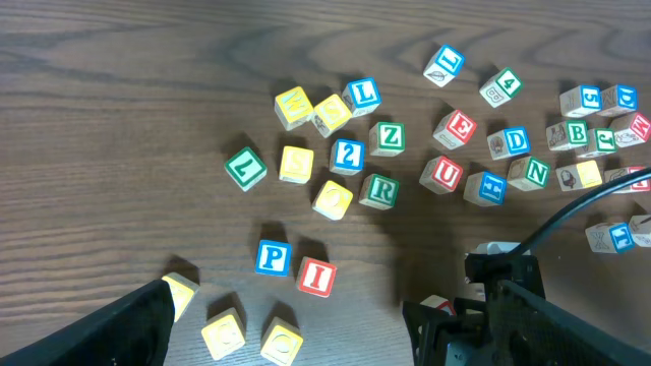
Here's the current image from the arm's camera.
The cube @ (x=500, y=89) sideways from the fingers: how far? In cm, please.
right: 20.7
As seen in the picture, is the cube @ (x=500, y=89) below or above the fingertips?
Above
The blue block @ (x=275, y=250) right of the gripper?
No
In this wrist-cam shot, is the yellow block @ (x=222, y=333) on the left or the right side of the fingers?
left
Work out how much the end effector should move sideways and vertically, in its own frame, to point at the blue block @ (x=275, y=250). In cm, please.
left: 4.9, then down: 12.1
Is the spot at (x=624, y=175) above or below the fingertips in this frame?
Above
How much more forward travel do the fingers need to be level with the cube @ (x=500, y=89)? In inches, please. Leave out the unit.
13.1
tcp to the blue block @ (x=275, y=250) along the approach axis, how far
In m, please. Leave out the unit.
0.180
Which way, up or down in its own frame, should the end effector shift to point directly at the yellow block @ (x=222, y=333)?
down
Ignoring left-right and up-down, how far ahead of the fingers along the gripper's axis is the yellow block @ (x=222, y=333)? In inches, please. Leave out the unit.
5.2
